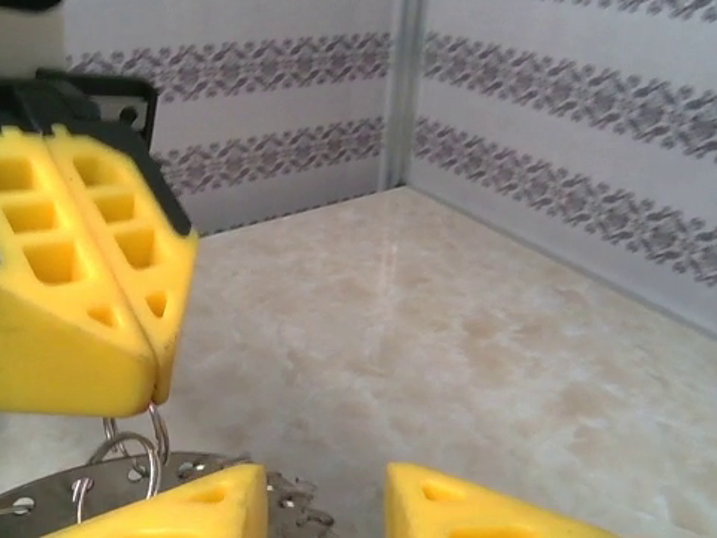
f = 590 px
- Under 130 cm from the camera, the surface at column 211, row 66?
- Yes.
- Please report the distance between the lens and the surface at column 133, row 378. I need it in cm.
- Approx. 10.9 cm.
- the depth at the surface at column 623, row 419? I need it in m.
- Approx. 0.537 m.
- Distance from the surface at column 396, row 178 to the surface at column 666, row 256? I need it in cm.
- Approx. 46.5 cm.
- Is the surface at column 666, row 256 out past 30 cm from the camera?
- Yes.
